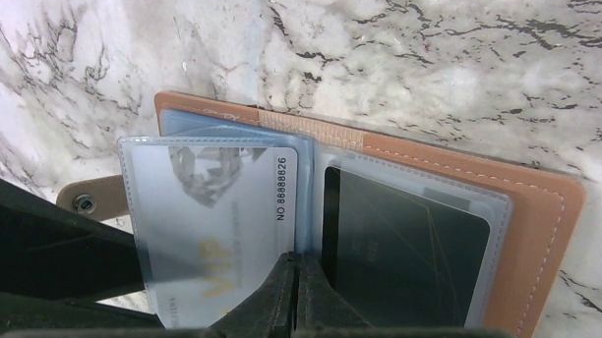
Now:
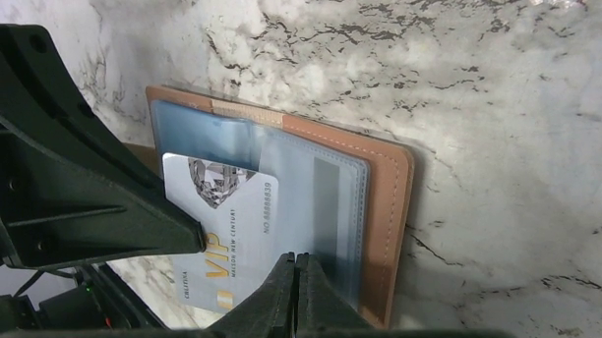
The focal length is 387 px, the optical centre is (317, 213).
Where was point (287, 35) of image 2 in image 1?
[423, 24]
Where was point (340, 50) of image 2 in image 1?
[517, 54]
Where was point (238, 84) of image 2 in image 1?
[317, 79]
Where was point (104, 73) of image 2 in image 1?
[73, 41]
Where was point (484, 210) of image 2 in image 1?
out of view
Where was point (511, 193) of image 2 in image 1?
out of view
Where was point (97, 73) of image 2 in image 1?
[60, 39]
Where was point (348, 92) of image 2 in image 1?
[517, 111]
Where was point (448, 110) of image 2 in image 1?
out of view
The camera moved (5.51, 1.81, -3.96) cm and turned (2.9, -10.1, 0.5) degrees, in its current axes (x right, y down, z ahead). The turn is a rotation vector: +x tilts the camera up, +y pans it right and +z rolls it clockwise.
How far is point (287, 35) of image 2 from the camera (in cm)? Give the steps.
In image 1: (423, 24)
Lens distortion: small
With the camera's turn undone = (423, 24) rotated by (-2.9, 10.1, -0.5) degrees = (496, 35)
Shift in x = 496 - 287 = 209 px
Pixels from centre = 496 - 317 = 179 px
Depth = (focal length * move right - pixels from centre * move ahead) / shift = (387 * 5.51 - 179 * (-3.96)) / 209 = (2132.37 - (-708.84)) / 209 = 2841.21 / 209 = 13.6 cm
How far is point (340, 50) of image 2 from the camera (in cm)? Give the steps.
In image 1: (517, 54)
Lens distortion: small
With the camera's turn undone = (517, 54) rotated by (-2.9, 10.1, -0.5) degrees = (606, 57)
Shift in x = 606 - 340 = 266 px
Pixels from centre = 606 - 317 = 289 px
Depth = (focal length * move right - pixels from centre * move ahead) / shift = (387 * 5.51 - 289 * (-3.96)) / 266 = (2132.37 - (-1144.44)) / 266 = 3276.81 / 266 = 12.3 cm
